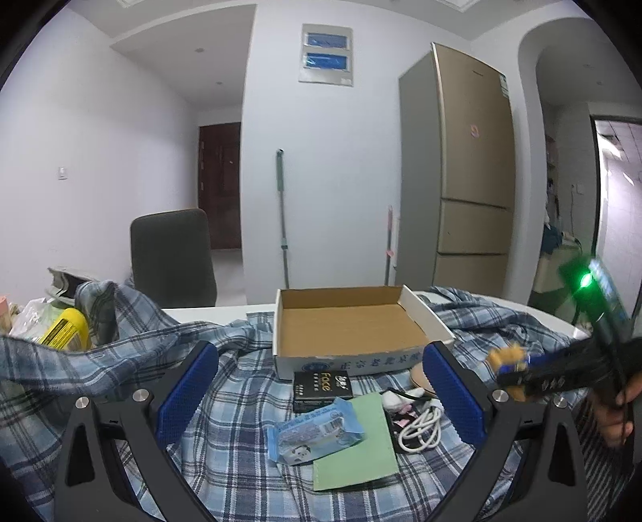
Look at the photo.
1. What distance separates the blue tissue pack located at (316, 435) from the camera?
~16.9 cm
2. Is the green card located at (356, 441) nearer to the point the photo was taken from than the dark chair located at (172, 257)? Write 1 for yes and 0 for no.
1
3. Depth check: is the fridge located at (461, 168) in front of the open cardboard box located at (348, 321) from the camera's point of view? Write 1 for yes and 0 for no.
0
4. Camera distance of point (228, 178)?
~357.4 cm
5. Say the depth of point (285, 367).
~27.2 cm
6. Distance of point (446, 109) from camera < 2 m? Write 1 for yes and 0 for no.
1
